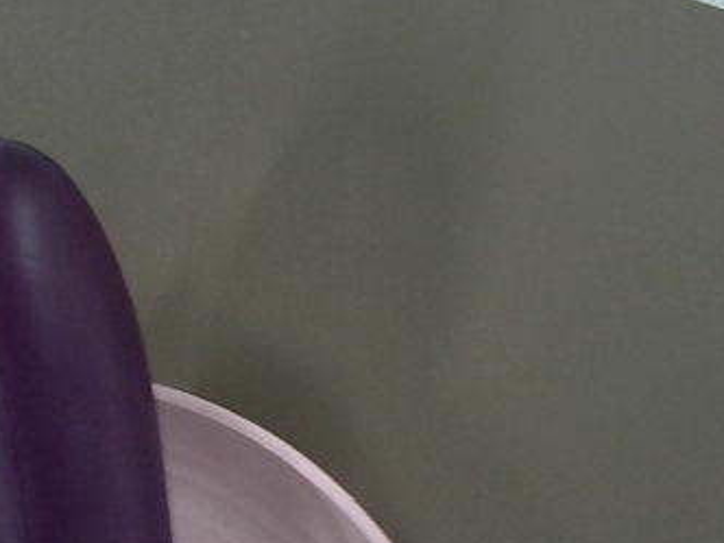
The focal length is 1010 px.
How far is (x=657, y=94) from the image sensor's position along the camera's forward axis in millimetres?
250

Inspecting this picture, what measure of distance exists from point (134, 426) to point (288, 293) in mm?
75

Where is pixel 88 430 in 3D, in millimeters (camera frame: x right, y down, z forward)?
(-47, 27, 176)

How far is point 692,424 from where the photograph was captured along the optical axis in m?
0.241

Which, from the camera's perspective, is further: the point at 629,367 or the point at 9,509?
the point at 629,367

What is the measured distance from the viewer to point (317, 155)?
0.253 meters

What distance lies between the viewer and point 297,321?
0.248 m

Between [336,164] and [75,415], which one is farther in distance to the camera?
[336,164]

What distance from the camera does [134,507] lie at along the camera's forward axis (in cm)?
18.0

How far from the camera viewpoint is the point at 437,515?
241mm

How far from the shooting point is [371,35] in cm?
25.6

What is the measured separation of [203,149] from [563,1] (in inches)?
3.89

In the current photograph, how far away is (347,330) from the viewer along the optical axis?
0.811ft

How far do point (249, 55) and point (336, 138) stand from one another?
0.031m

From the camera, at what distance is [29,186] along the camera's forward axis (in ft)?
0.583

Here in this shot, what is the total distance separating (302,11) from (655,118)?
0.093m

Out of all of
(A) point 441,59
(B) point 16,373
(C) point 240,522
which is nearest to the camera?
(B) point 16,373

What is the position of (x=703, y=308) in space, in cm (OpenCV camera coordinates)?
(8.2, 0.9, 24.4)

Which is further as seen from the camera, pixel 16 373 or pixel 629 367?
pixel 629 367

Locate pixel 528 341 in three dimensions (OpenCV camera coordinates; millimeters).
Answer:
(40, 17, 245)

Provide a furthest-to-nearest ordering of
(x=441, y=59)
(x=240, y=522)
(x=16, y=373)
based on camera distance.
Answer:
(x=441, y=59)
(x=240, y=522)
(x=16, y=373)

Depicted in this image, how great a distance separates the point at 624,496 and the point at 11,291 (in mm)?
147

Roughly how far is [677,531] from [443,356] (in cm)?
6.7
